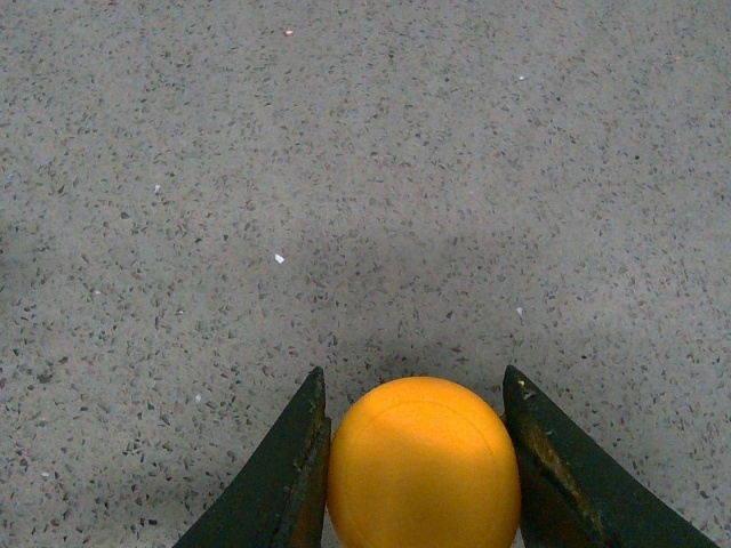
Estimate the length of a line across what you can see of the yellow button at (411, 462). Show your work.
Actual span ≈ 3.3 cm
Edges: (330, 462), (515, 462)
Span in the image = 515 − 330 = 185 px
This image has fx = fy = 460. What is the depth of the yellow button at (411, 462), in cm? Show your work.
Distance = focal length × actual span / span in the image = 460 × 3.3 / 185 = 8.2 cm
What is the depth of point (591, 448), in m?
0.072
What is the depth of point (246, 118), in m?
0.200
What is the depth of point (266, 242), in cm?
17.9
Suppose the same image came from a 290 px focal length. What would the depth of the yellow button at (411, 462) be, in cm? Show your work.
Distance = focal length × actual span / span in the image = 290 × 3.3 / 185 = 5.2 cm
